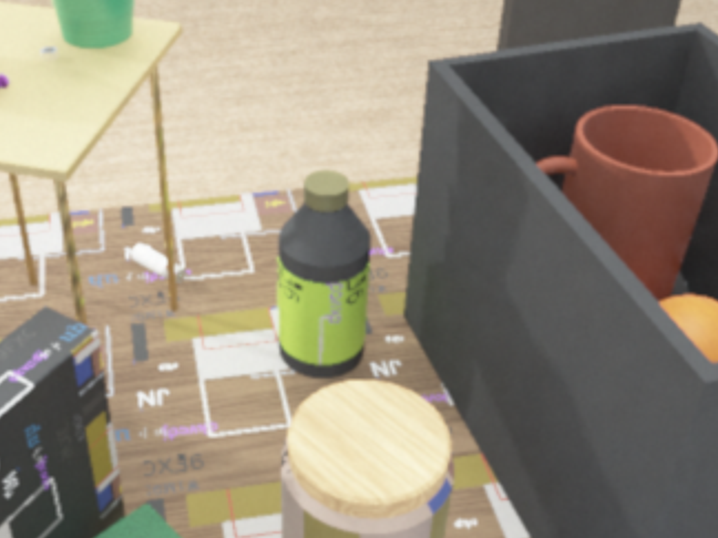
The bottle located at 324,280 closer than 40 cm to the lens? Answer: No.
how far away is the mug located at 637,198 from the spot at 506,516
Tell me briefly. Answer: Close to 21.3 cm.
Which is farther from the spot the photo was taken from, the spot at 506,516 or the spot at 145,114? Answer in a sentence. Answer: The spot at 145,114 is further.
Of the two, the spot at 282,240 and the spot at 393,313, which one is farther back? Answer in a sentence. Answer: The spot at 393,313 is further away.
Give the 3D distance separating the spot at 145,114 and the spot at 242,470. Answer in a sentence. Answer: It's about 227.3 cm.
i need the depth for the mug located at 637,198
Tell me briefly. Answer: Around 62.4 cm.
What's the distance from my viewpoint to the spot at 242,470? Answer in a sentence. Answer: It's about 66.5 cm away.
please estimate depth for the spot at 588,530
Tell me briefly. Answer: Around 56.3 cm.
